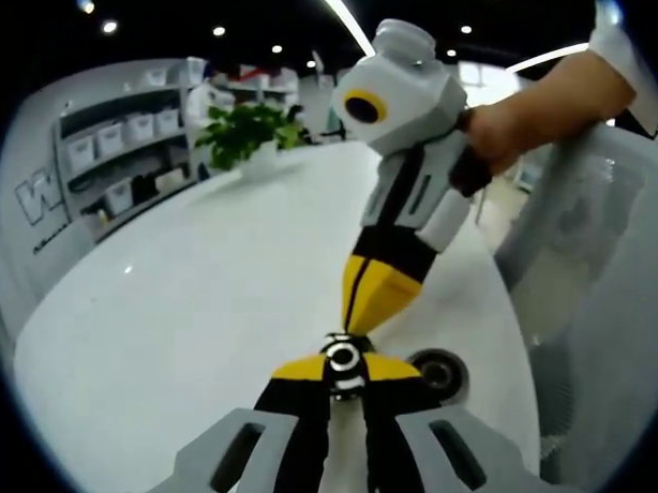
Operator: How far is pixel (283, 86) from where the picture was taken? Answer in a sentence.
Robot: In this image, the depth of pixel (283, 86) is roughly 131.9 in.
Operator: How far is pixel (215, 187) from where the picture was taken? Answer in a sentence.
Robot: In this image, the depth of pixel (215, 187) is roughly 32.0 in.
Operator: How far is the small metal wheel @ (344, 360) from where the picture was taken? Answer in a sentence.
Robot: In this image, the depth of the small metal wheel @ (344, 360) is roughly 4.6 in.
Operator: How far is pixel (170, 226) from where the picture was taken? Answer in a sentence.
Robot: In this image, the depth of pixel (170, 226) is roughly 18.9 in.
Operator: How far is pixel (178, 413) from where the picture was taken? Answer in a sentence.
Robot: In this image, the depth of pixel (178, 413) is roughly 4.1 in.
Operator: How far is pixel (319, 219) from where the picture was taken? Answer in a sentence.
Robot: In this image, the depth of pixel (319, 219) is roughly 13.9 in.
